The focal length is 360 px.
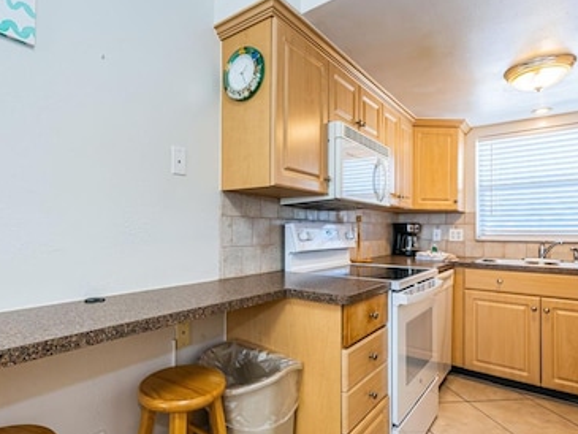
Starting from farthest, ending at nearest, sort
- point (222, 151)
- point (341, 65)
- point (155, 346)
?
point (341, 65) → point (222, 151) → point (155, 346)

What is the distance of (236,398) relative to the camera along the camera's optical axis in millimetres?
1297

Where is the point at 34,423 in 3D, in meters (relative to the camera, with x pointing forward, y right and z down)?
(1.06, -0.79, 0.64)

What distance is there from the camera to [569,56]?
2.11 meters

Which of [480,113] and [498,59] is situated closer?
[498,59]

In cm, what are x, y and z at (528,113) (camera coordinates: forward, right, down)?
(313, 192, -84)

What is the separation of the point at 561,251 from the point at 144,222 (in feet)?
10.7

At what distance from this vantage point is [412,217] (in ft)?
12.3

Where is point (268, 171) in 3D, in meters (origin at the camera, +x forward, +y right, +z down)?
(1.55, -0.10, -0.19)

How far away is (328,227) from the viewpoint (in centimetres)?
230

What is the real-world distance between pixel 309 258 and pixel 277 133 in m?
0.85

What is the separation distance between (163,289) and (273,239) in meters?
0.73

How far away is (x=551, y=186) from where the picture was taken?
3.16 metres

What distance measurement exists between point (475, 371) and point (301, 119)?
7.99 ft

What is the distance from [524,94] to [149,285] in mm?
2787

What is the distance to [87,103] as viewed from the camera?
1.21 m

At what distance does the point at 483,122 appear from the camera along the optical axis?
3.37 metres

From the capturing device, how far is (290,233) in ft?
6.65

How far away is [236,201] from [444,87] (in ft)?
5.61

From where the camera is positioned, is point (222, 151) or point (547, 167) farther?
point (547, 167)

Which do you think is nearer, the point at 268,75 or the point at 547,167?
the point at 268,75

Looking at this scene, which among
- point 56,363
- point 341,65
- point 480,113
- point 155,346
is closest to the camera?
point 56,363

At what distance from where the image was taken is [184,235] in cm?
156
